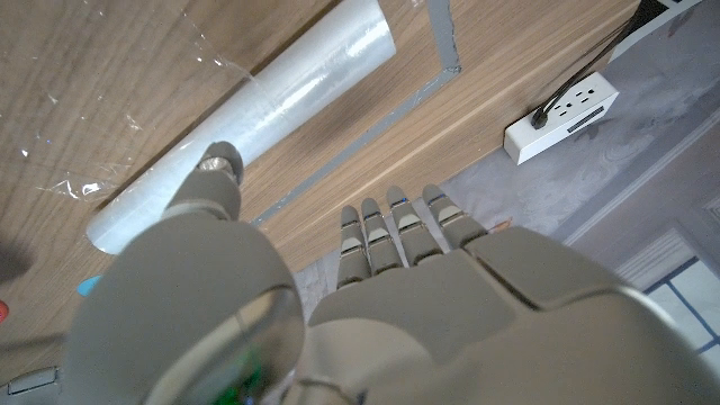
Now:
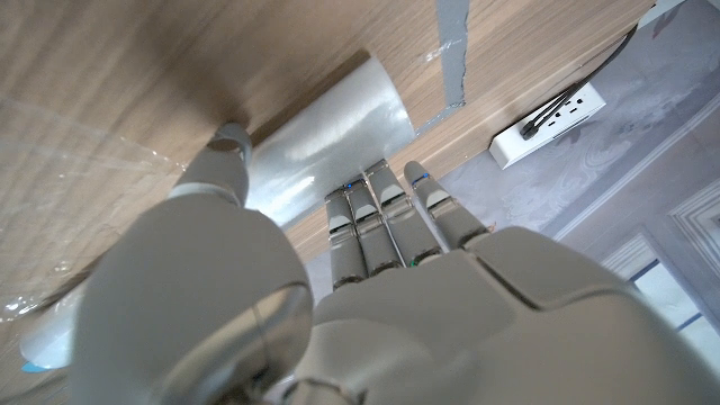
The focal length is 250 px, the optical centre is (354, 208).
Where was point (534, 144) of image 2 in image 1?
[547, 134]
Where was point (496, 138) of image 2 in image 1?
[508, 130]
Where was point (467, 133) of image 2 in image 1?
[473, 114]
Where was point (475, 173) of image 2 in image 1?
[490, 171]
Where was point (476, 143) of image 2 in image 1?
[487, 133]
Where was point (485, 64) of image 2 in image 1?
[473, 24]
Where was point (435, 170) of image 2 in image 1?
[448, 160]
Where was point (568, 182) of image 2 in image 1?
[588, 177]
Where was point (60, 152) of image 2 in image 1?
[145, 30]
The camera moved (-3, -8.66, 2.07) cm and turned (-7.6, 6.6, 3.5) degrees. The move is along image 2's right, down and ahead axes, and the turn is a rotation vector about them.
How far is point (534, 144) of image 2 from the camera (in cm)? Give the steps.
Same point in image 1: (547, 134)
Lens distortion: small
Without the rotation = (547, 134) rotated by (7.6, -6.6, -3.5) degrees = (507, 93)
Parallax in y = 93 - 144 = -51 px
Pixels from centre = 93 - 208 = -115 px
Depth = (focal length * move down - pixels from centre * move ahead) / parallax = (250 * (-8.66) - (-115) * 2.07) / (-51) = (-2165 - (-238.05)) / (-51) = -1926.95 / (-51) = 37.8 cm
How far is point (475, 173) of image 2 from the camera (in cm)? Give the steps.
Same point in image 1: (490, 171)
Lens distortion: small
Without the rotation = (490, 171) rotated by (7.6, -6.6, -3.5) degrees = (455, 132)
Parallax in y = 132 - 173 = -41 px
Pixels from centre = 132 - 208 = -76 px
Depth = (focal length * move down - pixels from centre * move ahead) / parallax = (250 * (-8.66) - (-76) * 2.07) / (-41) = (-2165 - (-157.32)) / (-41) = -2007.68 / (-41) = 49.0 cm
